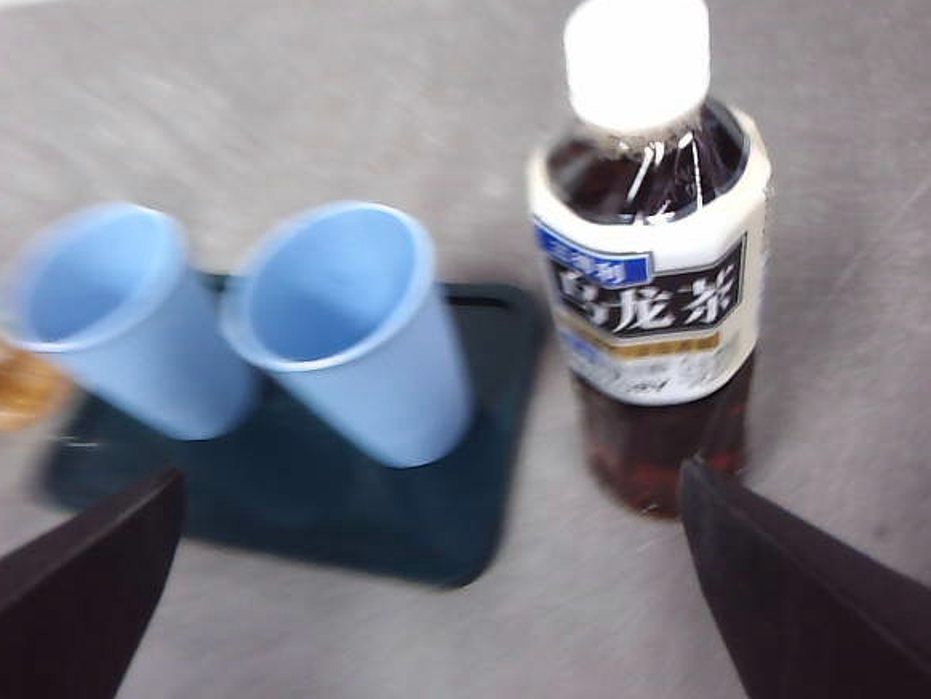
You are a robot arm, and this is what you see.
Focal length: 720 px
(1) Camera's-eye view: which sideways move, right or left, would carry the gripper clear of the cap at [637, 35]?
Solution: left
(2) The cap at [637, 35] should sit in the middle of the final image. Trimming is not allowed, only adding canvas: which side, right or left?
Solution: right
